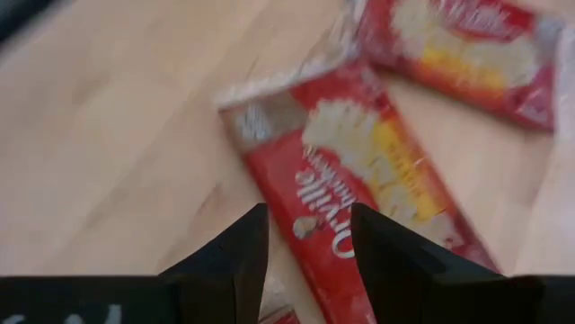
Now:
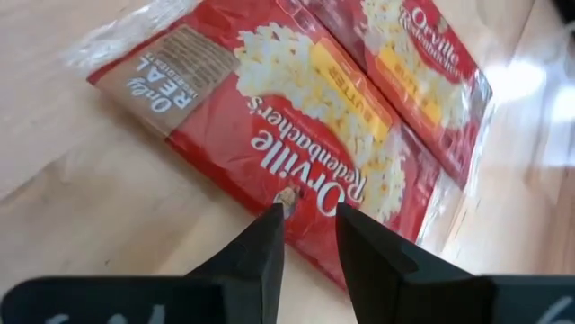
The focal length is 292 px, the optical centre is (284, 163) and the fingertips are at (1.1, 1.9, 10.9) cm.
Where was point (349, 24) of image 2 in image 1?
[386, 48]
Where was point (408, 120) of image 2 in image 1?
[467, 100]
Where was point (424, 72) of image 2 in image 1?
[471, 49]
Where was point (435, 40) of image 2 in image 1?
[471, 14]
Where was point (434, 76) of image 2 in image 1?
[483, 47]
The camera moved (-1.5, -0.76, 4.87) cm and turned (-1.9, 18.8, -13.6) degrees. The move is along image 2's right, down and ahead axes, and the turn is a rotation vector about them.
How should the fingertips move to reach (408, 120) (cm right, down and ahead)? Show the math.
In image 1: (467, 100)
Lens distortion: small
Without the rotation = (467, 100) rotated by (1.9, -18.8, 13.6) degrees = (363, 128)
Parallax in x = 363 - 408 = -45 px
Pixels from centre = 363 - 284 = 79 px
Depth = (focal length × move right - pixels from centre × move ahead) / parallax = (292 × (-1.5) - 79 × 4.87) / (-45) = (-438 - 384.73) / (-45) = -822.73 / (-45) = 18.3 cm
Right of the camera = (x - centre x) × depth / focal length = (408 - 284) × 18.3 / 292 = 7.8 cm
Down from the camera = (y - centre y) × depth / focal length = (120 - 163) × 18.3 / 292 = -2.7 cm
Offset = (right, down, depth) - fingertips = (7.8, -2.7, 18.3) - (1.1, 1.9, 10.9) = (6.7, -4.6, 7.4) cm
Between the fingers? no
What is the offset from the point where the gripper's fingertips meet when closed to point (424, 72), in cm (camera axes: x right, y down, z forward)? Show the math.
In image 1: (471, 49)
Lens distortion: small
Without the rotation = (471, 49) rotated by (1.9, -18.8, 13.6) degrees = (376, 86)
Parallax in x = 376 - 424 = -48 px
Pixels from centre = 376 - 284 = 92 px
Depth = (focal length × move right - pixels from centre × move ahead) / parallax = (292 × (-1.5) - 92 × 4.87) / (-48) = (-438 - 448.04) / (-48) = -886.04 / (-48) = 18.5 cm
Right of the camera = (x - centre x) × depth / focal length = (424 - 284) × 18.5 / 292 = 8.9 cm
Down from the camera = (y - centre y) × depth / focal length = (72 - 163) × 18.5 / 292 = -5.8 cm
Offset = (right, down, depth) - fingertips = (8.9, -5.8, 18.5) - (1.1, 1.9, 10.9) = (7.8, -7.7, 7.6) cm
Between the fingers? no
